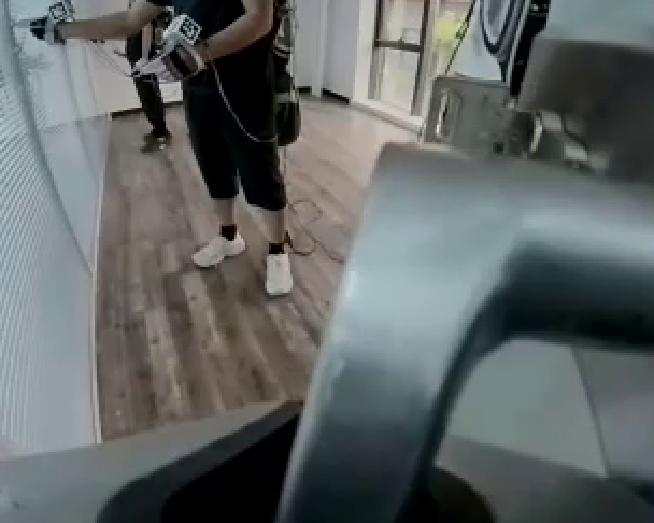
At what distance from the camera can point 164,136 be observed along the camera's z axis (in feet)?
9.155

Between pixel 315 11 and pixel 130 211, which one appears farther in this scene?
pixel 315 11

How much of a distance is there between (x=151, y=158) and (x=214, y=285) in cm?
179.7

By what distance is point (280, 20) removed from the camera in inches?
38.44

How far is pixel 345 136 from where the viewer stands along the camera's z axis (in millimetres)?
2992

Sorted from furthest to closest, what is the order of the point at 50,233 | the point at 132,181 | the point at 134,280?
the point at 132,181 > the point at 134,280 > the point at 50,233

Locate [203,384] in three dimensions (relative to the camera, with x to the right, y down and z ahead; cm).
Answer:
(-42.3, 43.1, 105.6)

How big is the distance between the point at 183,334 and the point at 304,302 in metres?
0.507

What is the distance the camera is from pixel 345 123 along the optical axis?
10.885 feet

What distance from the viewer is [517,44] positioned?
36.1 cm

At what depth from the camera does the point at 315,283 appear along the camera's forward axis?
145.9cm

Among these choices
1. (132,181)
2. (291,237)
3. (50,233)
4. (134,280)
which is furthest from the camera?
(132,181)

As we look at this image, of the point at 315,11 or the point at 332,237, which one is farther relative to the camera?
the point at 315,11

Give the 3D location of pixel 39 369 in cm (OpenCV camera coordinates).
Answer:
(-79.4, 31.8, 70.5)

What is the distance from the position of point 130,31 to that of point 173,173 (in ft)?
4.738

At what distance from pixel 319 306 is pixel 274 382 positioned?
383mm

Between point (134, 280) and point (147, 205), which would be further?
point (147, 205)

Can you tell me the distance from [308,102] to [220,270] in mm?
3346

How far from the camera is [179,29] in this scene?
2.370 ft

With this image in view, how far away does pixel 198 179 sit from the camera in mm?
2239

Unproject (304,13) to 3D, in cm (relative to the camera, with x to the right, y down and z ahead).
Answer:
(-27.3, -345.1, 383.2)

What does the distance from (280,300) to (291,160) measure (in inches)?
59.35

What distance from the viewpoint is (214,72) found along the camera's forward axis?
3.185 ft
